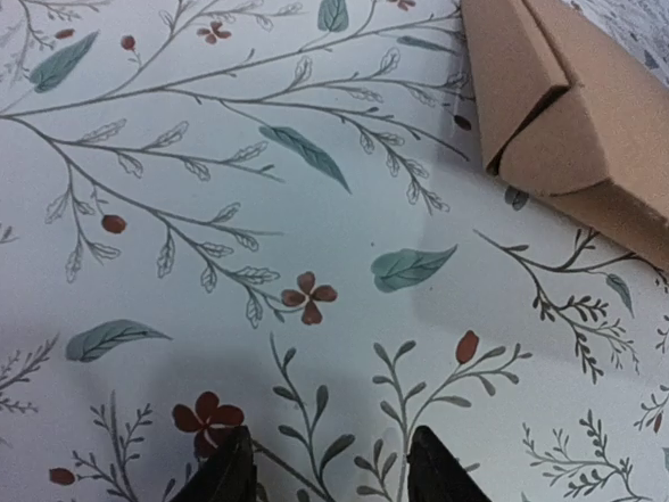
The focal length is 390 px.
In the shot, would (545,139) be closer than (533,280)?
Yes

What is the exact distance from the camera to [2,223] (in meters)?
0.092

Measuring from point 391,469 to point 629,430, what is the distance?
122 millimetres

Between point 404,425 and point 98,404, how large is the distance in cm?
9.0

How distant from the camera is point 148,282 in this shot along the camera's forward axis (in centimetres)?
10.1

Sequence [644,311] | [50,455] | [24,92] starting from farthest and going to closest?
[644,311] → [24,92] → [50,455]

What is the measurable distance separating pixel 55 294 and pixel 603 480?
21.9 centimetres

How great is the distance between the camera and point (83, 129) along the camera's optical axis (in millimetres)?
106

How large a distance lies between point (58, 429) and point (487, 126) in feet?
0.561

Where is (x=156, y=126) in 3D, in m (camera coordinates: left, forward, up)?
(0.057, 0.112, 0.040)

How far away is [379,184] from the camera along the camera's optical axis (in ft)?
0.412

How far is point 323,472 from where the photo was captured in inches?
3.93

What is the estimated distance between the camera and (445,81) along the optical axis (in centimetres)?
14.5

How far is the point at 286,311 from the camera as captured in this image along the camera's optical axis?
0.357 feet

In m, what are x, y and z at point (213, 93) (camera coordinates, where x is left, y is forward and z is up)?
(0.041, 0.120, 0.053)

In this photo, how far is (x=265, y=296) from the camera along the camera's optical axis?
4.27 inches

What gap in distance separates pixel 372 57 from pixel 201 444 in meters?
0.146

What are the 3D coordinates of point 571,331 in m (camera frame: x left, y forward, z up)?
(-0.094, 0.132, -0.032)

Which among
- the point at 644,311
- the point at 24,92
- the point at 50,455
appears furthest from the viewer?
the point at 644,311

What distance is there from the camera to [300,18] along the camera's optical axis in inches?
5.36

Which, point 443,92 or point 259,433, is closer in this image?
point 259,433

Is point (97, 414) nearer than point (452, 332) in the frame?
Yes

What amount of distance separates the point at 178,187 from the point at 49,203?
0.044 meters
